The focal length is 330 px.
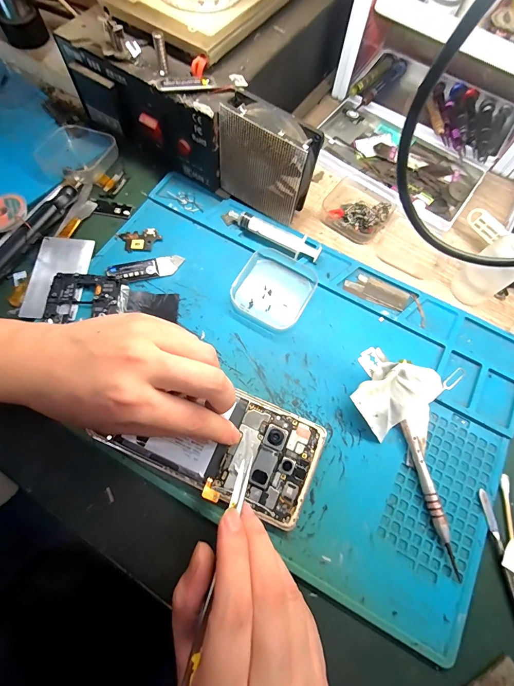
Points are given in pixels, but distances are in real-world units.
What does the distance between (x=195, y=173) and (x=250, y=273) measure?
115 mm

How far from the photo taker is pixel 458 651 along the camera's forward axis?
20.6 cm

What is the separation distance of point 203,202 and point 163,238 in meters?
0.056

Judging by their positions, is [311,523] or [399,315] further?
[399,315]

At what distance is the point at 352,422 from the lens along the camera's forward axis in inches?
10.05

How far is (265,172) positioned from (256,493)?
0.838ft

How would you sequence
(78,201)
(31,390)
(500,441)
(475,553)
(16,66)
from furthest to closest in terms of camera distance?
(16,66), (78,201), (500,441), (475,553), (31,390)

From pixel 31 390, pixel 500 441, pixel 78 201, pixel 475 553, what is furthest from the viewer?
pixel 78 201

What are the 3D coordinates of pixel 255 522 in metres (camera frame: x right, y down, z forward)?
(-0.001, 0.108, 0.196)

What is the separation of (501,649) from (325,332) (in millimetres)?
239

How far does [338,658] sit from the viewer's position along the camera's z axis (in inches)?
8.13

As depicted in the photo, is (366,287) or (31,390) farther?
(366,287)

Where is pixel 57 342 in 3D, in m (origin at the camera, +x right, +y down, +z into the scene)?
(-0.122, 0.000, 0.200)

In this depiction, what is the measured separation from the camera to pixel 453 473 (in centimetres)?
24.6

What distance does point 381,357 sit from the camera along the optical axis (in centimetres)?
27.6

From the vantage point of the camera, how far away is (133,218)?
0.313 meters

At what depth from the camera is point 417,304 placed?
0.291 m

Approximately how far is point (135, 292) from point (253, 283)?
104mm

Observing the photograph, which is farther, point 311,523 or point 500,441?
point 500,441

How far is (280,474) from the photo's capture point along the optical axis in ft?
0.768

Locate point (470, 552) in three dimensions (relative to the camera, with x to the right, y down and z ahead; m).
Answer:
(0.148, 0.145, 0.226)

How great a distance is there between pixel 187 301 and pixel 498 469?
0.279 m

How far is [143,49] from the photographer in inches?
10.59
